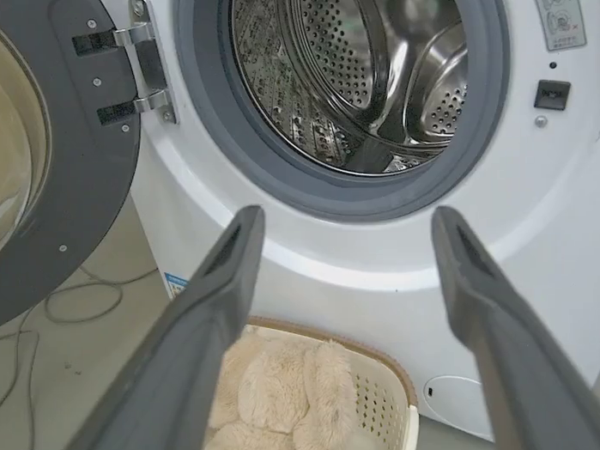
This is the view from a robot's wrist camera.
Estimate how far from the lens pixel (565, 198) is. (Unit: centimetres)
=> 31.8 centimetres.
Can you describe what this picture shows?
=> An open gripper faces a white front-loading washing machine with its door open, and a basket holding something fluffy and beige sits below it.
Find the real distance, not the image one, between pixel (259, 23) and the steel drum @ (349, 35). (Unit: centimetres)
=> 15.9 centimetres.
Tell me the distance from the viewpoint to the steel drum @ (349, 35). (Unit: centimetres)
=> 70.8 centimetres.
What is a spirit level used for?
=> It is used to check whether a surface is perfectly horizontal or vertical.
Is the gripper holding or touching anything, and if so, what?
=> Nothing; its jaws are open and empty.
